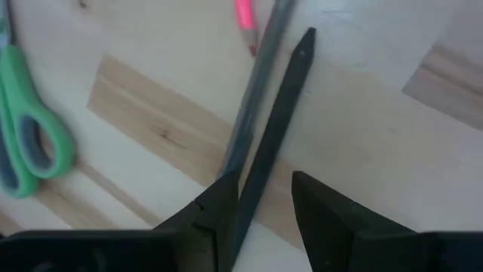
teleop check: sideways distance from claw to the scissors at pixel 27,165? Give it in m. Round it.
Left 0.16 m.

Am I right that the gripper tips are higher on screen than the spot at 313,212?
Yes.

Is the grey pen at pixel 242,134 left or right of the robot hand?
Left.

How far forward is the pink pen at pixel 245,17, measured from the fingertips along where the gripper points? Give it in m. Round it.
0.04 m.

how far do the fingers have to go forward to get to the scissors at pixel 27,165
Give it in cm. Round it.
5 cm.

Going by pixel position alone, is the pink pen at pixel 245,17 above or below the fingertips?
Above.

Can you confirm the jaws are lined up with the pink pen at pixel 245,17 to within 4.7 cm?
No.

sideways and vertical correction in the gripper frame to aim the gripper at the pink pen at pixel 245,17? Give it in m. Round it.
Left 0.01 m and up 0.07 m.

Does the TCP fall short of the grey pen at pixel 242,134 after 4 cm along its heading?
No.

